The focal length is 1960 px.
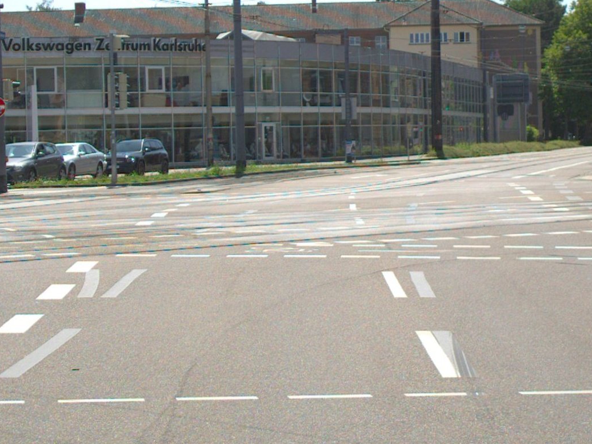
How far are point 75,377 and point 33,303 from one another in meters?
5.57

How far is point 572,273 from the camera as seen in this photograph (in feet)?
71.3

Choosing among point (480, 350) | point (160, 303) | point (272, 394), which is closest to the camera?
point (272, 394)

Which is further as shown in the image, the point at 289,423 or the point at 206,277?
the point at 206,277

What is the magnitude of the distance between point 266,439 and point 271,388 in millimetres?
2110

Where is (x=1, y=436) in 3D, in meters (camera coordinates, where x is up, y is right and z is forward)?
(-1.13, -1.57, 10.39)

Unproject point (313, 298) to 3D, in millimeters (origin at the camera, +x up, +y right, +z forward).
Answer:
(-728, 168, 18810)

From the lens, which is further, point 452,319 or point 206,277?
point 206,277

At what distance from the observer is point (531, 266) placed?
74.3 ft

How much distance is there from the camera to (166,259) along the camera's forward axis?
23.4 meters

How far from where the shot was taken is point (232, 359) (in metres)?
13.9

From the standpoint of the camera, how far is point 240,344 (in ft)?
49.2

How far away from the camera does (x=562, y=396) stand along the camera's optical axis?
1208cm

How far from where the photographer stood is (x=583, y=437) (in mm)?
10409

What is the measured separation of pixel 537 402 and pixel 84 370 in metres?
3.26

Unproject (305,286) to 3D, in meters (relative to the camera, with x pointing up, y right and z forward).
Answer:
(-0.65, 0.10, 19.95)

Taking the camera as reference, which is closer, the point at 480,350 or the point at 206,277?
the point at 480,350

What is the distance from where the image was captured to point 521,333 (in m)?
15.9

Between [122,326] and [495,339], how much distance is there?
10.4ft

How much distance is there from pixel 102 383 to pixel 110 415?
4.89ft

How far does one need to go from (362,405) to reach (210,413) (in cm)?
95

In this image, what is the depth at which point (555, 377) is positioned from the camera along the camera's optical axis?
42.8ft

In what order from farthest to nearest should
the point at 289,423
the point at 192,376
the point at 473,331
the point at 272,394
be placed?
the point at 473,331 > the point at 192,376 > the point at 272,394 > the point at 289,423
